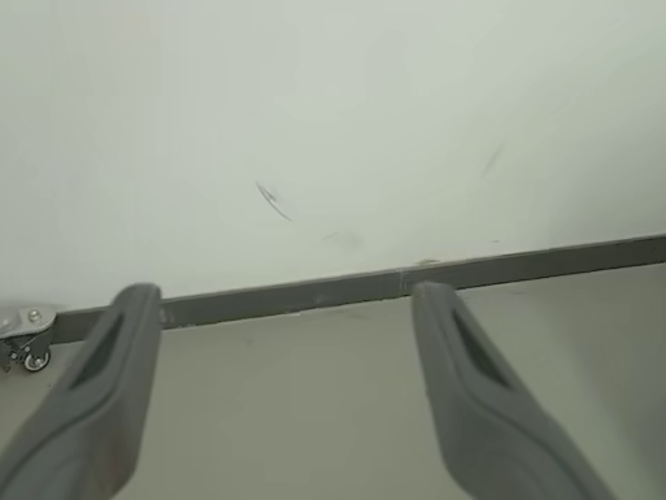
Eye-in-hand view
How far does the point at (160, 255) lie from the point of view of this shot? I need it in inches. No need to be exact. Number only.
Answer:
31
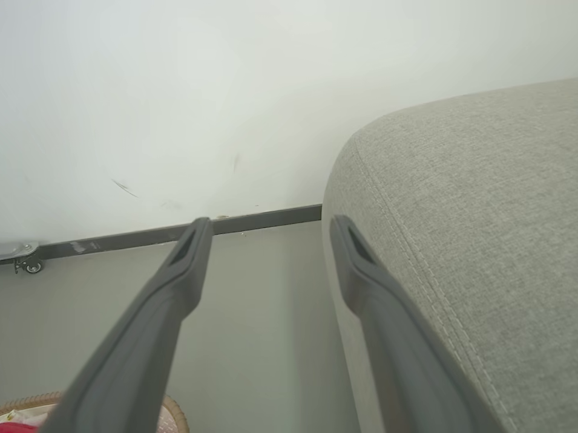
How far does the point at (31, 348) lie from the point of view of this shot? I need it in inches. No need to be exact. Number only.
Answer:
22
